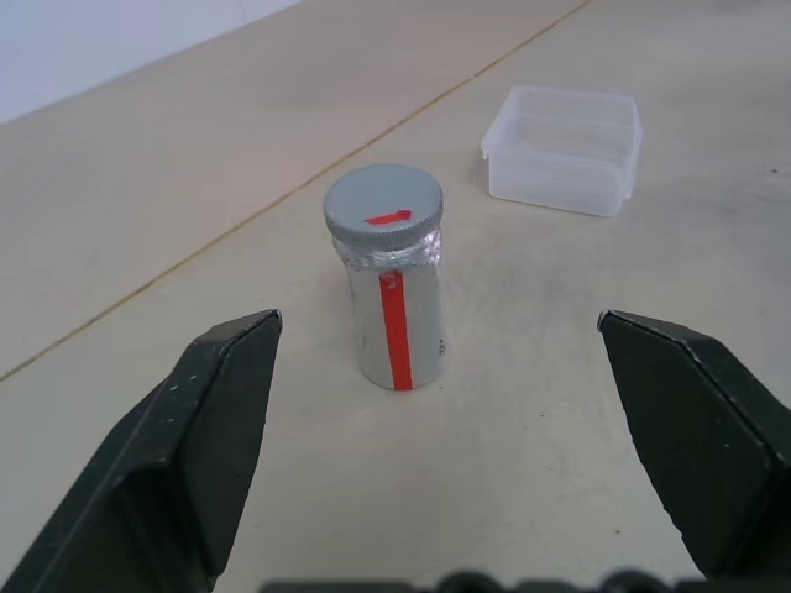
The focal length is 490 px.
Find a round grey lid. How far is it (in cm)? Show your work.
Position in the image: (380, 206)
Edge pixels: (324, 207), (441, 207)
Apparent span = 441 − 324 = 117 px
Real span ≈ 4.6 cm
Distance = focal length × real span / apparent span = 490 × 4.6 / 117 = 19.3 cm
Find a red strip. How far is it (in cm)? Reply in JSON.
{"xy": [391, 281], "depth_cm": 19.6}
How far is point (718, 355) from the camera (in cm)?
7.4
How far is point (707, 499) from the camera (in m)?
0.069
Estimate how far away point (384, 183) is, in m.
0.197
